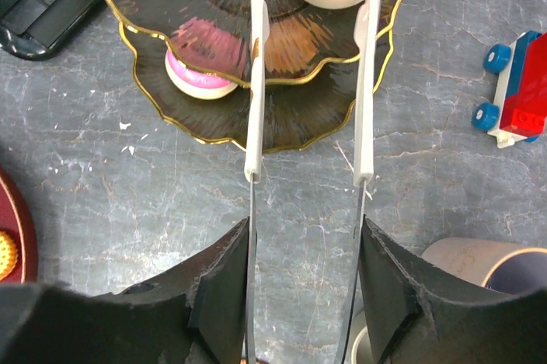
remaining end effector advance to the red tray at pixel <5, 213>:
9 cm
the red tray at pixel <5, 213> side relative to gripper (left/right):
left
